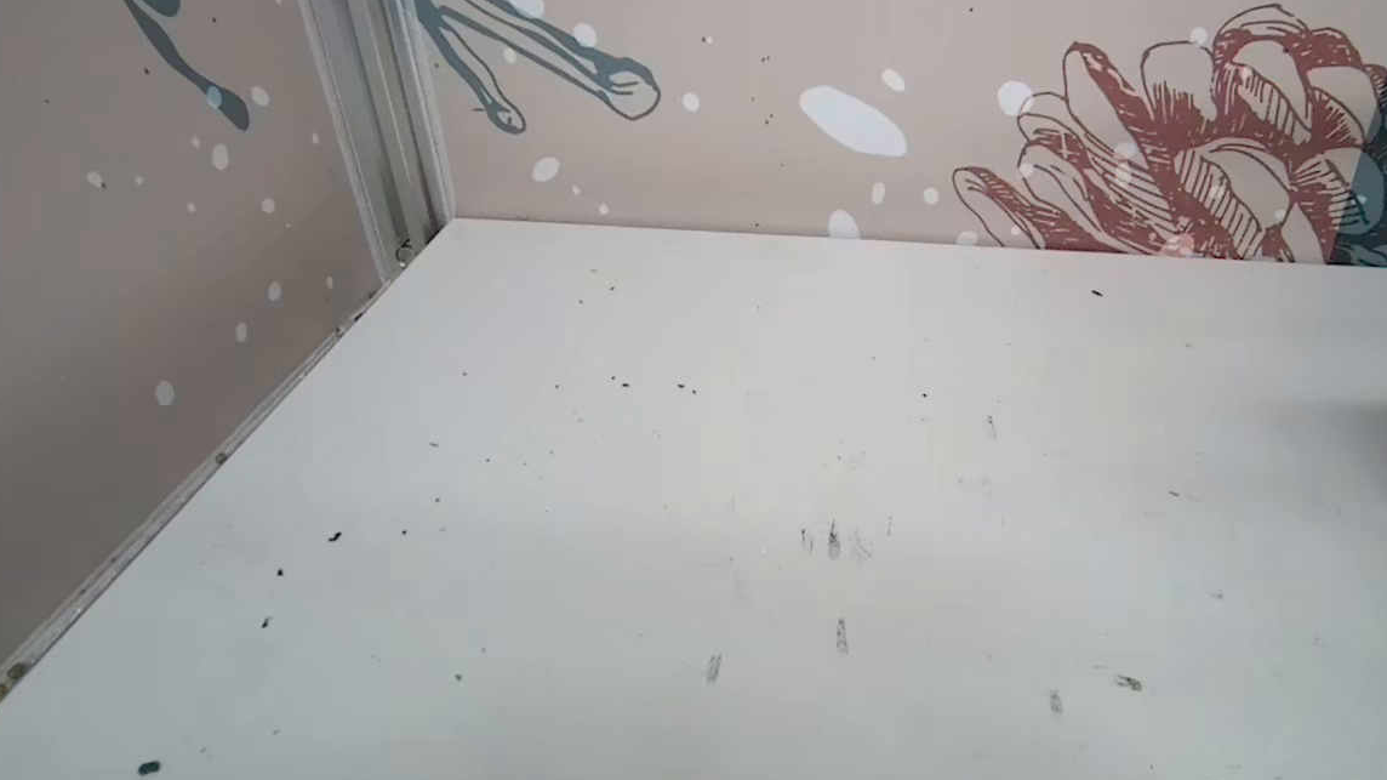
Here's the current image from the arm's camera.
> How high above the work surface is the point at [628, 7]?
10.3 cm
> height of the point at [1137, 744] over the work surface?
0.0 cm
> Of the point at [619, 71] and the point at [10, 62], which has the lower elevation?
The point at [619, 71]
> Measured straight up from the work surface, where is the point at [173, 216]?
5.3 cm
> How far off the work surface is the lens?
20.7 cm
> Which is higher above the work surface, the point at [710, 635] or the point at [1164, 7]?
The point at [1164, 7]
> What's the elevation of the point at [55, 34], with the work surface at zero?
12.9 cm
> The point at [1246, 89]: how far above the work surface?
7.0 cm
